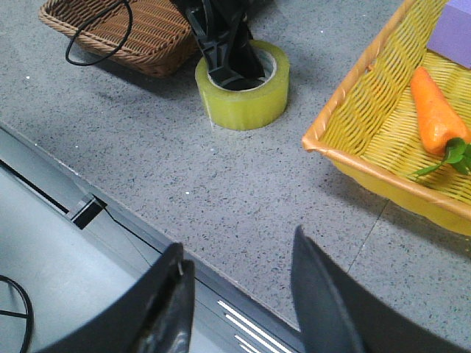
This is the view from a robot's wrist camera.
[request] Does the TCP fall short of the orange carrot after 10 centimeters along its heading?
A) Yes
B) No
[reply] A
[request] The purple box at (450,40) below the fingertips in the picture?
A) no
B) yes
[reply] A
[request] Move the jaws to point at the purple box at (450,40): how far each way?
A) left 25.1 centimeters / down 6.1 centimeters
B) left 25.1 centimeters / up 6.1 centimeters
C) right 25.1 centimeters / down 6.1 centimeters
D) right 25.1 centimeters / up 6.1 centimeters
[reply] D
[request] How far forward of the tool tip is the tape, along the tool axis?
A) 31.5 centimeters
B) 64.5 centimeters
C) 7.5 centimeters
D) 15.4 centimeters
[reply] A
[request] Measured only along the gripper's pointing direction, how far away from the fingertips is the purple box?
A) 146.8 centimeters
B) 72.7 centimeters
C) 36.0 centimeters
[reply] C
